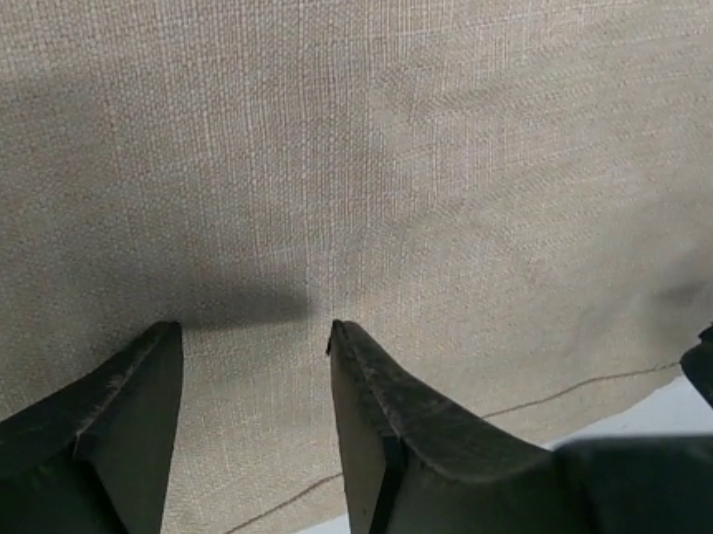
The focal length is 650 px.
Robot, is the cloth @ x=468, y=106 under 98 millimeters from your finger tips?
yep
